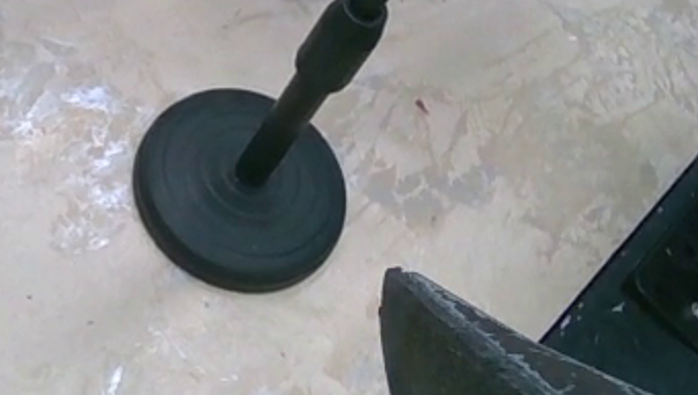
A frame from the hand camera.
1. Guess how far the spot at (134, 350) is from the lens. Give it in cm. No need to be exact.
Roughly 39 cm.
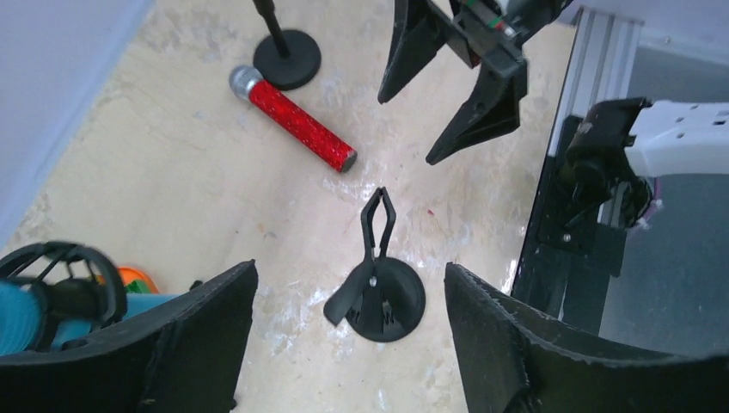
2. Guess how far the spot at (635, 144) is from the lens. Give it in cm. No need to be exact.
Roughly 36 cm.
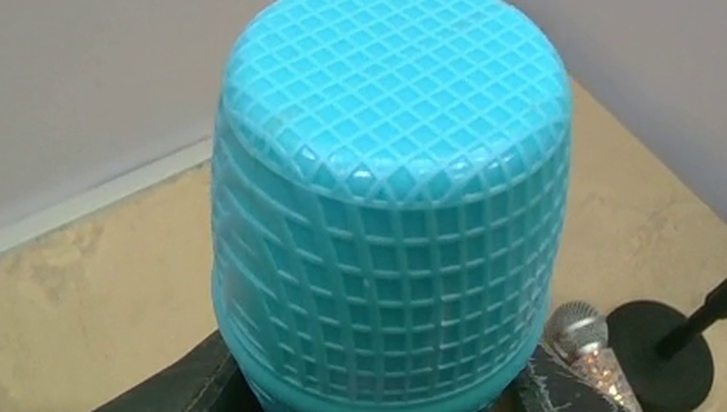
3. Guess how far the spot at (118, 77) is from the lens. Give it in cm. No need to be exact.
Roughly 60 cm.
